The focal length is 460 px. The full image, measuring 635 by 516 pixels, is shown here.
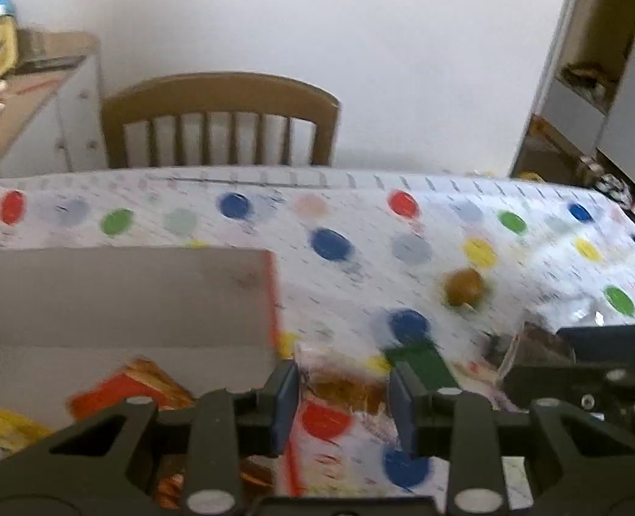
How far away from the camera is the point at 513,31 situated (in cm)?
109.8

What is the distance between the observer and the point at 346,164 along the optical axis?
4.380 ft

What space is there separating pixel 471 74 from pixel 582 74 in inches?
73.64

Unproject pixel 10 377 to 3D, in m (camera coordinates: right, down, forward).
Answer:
(-0.269, 0.101, 0.319)

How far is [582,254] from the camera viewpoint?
536mm

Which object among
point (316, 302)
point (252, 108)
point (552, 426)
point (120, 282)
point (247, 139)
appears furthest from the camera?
point (247, 139)

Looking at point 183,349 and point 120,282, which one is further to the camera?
point 183,349

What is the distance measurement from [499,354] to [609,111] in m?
2.537

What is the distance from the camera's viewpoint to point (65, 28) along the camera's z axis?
3.020ft

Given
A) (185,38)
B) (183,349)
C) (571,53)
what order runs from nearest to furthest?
(183,349) < (185,38) < (571,53)

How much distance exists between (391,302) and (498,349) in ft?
0.377

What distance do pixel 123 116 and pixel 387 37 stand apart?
70.8cm

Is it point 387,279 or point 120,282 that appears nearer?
point 120,282

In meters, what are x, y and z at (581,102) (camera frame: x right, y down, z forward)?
(1.635, -0.993, 2.393)

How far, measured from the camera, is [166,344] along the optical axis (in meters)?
0.364

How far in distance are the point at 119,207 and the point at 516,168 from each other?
7.661 feet

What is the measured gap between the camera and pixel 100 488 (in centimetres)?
6.0

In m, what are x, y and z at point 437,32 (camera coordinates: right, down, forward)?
(0.312, -0.608, 1.088)

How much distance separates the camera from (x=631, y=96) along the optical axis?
1968 millimetres

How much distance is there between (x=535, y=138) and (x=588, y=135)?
38.6 centimetres

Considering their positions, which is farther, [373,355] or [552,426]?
[373,355]

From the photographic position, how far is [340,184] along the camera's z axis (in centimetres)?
58.6

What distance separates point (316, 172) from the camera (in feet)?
1.961
